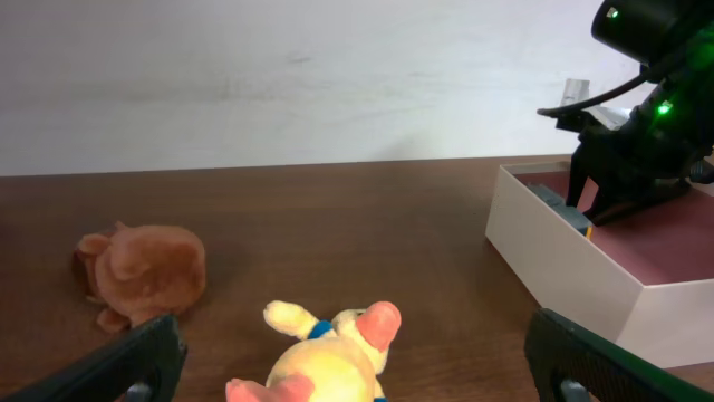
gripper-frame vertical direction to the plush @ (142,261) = down
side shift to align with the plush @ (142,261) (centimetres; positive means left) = +17
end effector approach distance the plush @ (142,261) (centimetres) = 17
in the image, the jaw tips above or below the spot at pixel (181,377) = above
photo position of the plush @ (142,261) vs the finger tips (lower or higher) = higher
